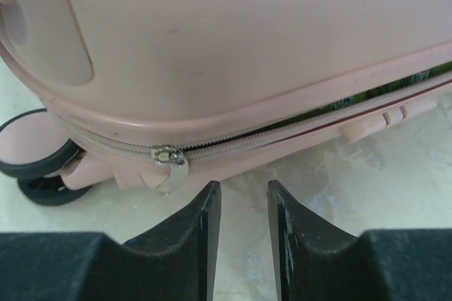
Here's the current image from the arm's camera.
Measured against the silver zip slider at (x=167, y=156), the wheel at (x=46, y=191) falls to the left in the image.
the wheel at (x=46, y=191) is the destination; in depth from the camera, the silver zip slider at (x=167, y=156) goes farther
